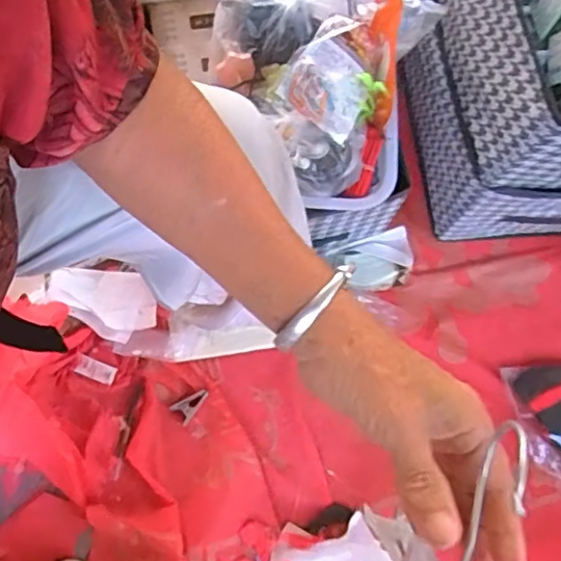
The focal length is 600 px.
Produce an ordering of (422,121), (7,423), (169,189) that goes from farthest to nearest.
1. (422,121)
2. (7,423)
3. (169,189)

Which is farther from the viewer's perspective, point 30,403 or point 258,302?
point 30,403

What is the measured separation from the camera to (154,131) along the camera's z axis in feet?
1.033

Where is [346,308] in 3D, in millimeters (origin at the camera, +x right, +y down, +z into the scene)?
(32, 13, 309)

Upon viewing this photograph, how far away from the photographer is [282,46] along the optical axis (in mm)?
649

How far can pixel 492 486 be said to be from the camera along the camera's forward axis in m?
0.309

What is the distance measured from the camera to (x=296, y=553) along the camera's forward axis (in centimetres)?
72.4

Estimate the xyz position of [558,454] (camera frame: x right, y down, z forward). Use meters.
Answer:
(0.334, 0.209, 0.793)

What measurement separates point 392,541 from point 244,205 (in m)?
0.215

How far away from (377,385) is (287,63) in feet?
1.465

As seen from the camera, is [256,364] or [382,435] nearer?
[382,435]

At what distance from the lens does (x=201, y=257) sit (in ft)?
1.123

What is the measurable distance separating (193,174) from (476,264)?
633 mm

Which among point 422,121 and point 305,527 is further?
point 422,121

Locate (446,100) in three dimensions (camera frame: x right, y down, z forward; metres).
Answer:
(0.206, -0.227, 0.762)

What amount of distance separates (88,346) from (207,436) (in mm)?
192

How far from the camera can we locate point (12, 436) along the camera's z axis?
0.665 metres

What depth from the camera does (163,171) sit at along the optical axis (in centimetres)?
32.2

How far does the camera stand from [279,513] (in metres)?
0.748

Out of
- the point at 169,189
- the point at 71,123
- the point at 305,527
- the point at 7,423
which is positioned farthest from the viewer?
the point at 305,527

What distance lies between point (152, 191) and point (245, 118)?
0.107m

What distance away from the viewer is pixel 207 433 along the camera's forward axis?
30.41 inches

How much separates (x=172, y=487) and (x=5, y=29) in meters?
0.630
